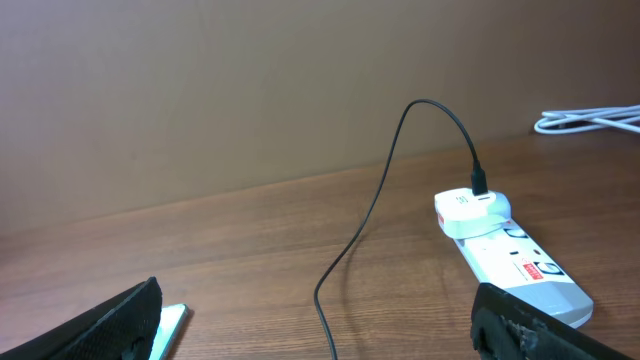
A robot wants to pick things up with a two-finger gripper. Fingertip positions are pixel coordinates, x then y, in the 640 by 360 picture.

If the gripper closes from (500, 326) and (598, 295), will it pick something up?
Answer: No

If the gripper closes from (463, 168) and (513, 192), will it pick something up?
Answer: Yes

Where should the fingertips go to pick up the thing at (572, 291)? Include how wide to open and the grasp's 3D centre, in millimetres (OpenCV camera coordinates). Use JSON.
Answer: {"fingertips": [[464, 275], [552, 253]], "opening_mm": 86, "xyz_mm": [187, 83, 314]}

